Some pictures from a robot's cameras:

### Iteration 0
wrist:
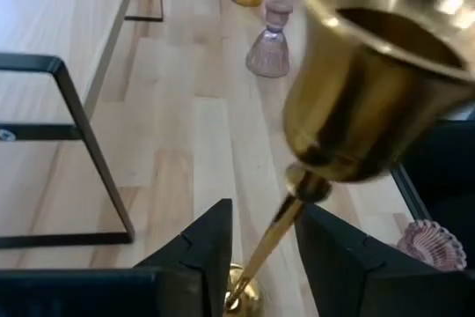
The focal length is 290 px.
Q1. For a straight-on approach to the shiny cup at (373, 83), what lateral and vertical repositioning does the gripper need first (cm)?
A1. 1.3 cm to the right, 5.1 cm up


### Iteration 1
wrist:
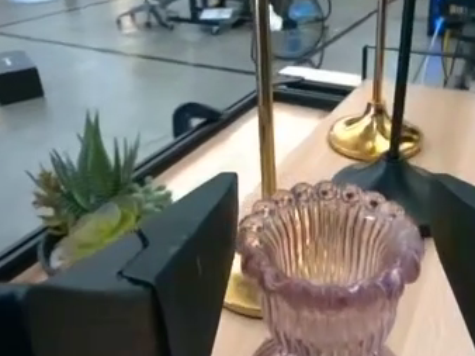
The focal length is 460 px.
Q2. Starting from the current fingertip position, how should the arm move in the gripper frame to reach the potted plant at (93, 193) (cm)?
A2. 17.3 cm to the left, 13.1 cm down, 22.6 cm forward


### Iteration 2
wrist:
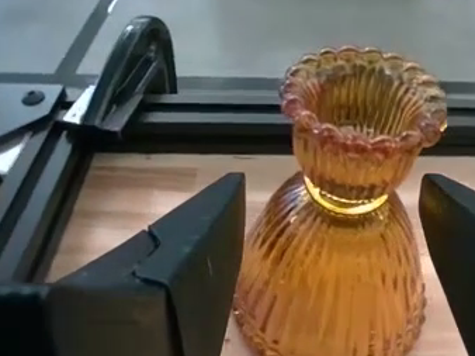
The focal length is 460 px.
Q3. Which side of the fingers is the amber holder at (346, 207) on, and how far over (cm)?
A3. 0.3 cm to the right


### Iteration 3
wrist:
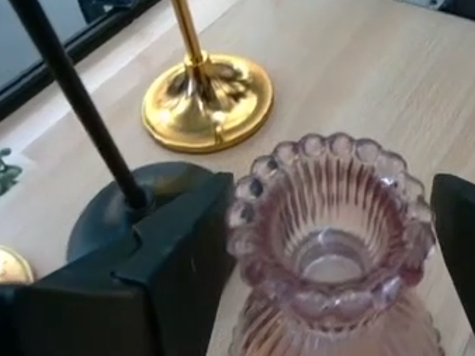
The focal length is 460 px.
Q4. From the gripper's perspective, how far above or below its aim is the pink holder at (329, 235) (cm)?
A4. 0.8 cm down


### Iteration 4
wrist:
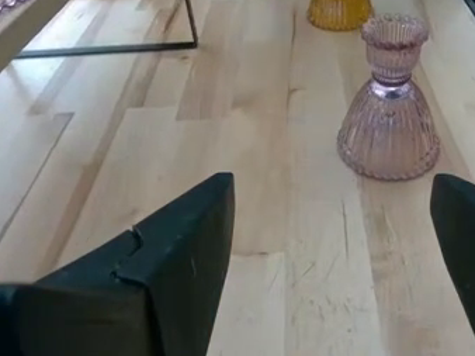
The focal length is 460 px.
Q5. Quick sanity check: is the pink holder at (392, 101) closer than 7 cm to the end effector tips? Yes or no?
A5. no

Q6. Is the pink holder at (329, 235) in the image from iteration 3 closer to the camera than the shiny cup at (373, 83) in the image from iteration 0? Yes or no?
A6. no

